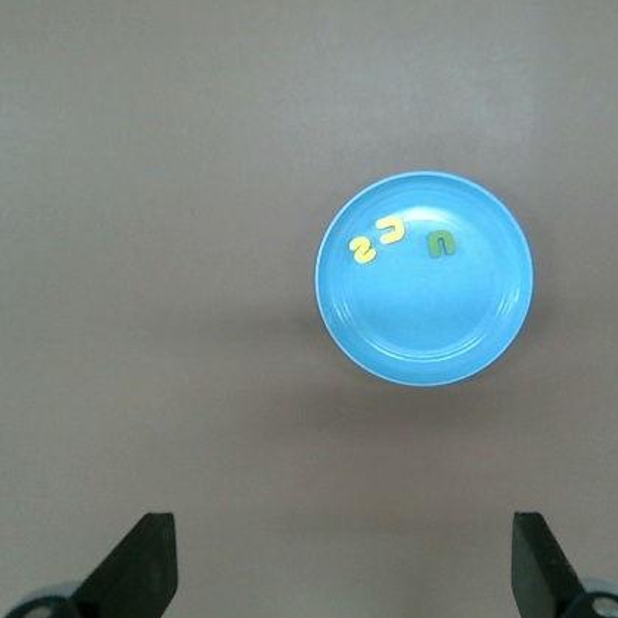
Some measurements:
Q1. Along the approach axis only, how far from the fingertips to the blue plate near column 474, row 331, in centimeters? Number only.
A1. 38.0

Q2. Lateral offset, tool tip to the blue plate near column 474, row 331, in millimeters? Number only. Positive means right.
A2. 97

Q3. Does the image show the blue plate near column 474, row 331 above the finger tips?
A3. yes

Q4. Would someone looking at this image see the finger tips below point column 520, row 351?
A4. yes

